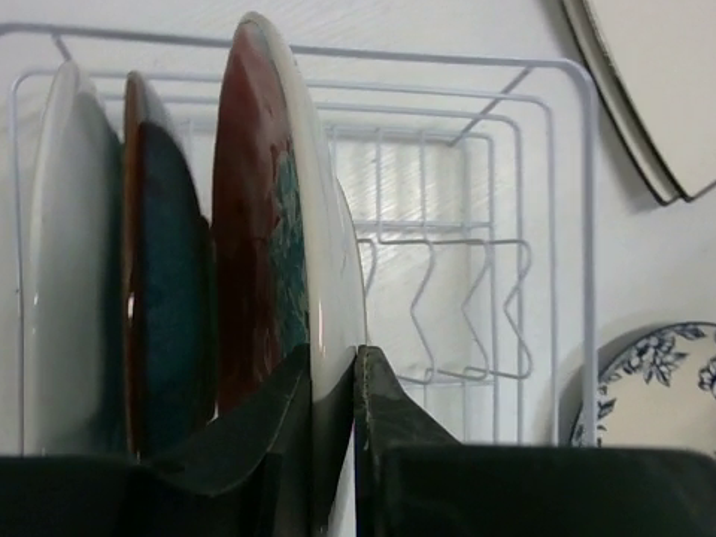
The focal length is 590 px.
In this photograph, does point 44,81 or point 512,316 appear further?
point 512,316

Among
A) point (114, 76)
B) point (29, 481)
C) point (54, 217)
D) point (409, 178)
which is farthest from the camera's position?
point (409, 178)

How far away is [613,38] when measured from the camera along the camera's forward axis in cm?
41.1

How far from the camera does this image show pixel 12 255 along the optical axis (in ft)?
1.160

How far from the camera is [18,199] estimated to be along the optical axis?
0.354 m

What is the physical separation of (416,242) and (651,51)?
217 mm

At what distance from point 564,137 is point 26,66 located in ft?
1.191

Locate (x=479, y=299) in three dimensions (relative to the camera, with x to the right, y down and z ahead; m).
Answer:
(0.087, 0.022, 0.416)

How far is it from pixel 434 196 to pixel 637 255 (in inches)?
6.60

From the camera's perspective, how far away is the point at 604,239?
43.7cm

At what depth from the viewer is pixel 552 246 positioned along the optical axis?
426mm

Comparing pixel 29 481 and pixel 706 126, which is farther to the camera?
pixel 706 126

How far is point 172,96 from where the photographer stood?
0.374 m

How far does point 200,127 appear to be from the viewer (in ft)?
1.237

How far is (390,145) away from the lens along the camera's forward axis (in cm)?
40.4

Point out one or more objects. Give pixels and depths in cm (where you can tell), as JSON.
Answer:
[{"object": "prongs", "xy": [449, 302], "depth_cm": 41.2}, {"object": "red-and-teal plate", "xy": [264, 227]}]

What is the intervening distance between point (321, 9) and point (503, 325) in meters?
0.252

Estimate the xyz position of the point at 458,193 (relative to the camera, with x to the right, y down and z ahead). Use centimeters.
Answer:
(7.1, -5.3, 41.4)
